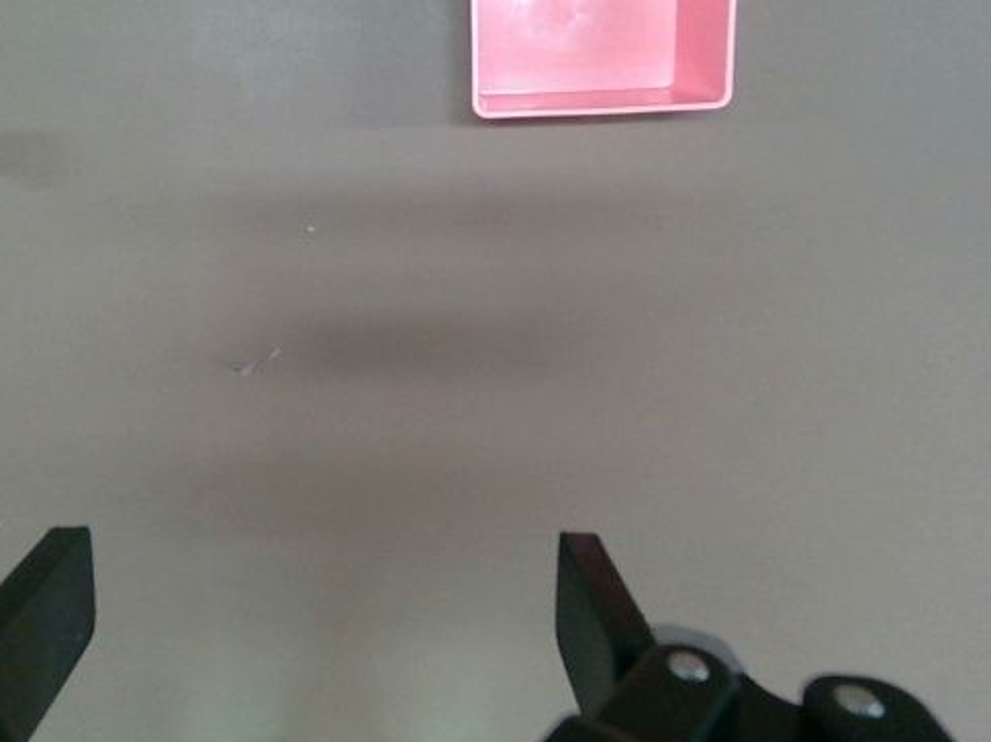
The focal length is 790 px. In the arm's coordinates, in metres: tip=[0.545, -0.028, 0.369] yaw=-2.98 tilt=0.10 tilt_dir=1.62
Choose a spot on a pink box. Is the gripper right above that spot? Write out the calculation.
Pink box: pixel (607, 9)
Spot straight below the gripper: (369, 234)
Offset right in the image ≈ 0.151 m
Offset up in the image ≈ 0.143 m
Image right, in the arm's axes = (cos(yaw), sin(yaw)) = (cos(-2.98), sin(-2.98)) = (-0.987, -0.161)
Image up, in the arm's axes = (-sin(yaw), cos(yaw)) = (0.161, -0.987)
Move = offset right * image right + offset up * image up = 0.151 * (-0.987, -0.161) + 0.143 * (0.161, -0.987) = (-0.126, -0.165) m
Target = tip + move = (0.545, -0.028) + (-0.126, -0.165) = (0.419, -0.193) m
Length of the move = sqrt((-0.126)^2 + (-0.165)^2) = 0.208 m
Lined up (within 0.02 m)? 0.208 >= 0.02, so no
